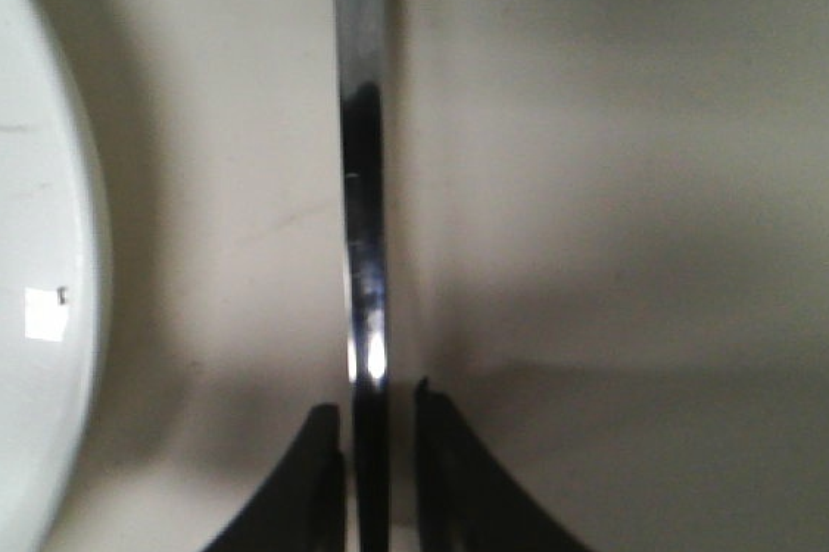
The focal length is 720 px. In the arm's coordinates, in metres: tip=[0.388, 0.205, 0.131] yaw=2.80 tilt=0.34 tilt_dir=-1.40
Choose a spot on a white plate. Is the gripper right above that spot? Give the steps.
White plate: at (0, 268)
Going straight down, the gripper lands at: (394, 438)
Gap right in the picture ≈ -0.072 m
Gap up in the picture ≈ 0.030 m
Picture right, in the arm's axes = (cos(yaw), sin(yaw)) = (cos(2.80), sin(2.80)) = (-0.942, 0.335)
Picture up, in the arm's axes = (-sin(yaw), cos(yaw)) = (-0.335, -0.942)
Move = gap right × picture right + gap up × picture up = -0.072 × (-0.942, 0.335) + 0.030 × (-0.335, -0.942) = (0.058, -0.052) m
Goal = tip + move = (0.388, 0.205) + (0.058, -0.052) = (0.446, 0.153) m
Length of the move = √(0.058² + (-0.052)²) = 0.078 m
Lined up (within 0.02 m)? 0.078 ≥ 0.02, so no
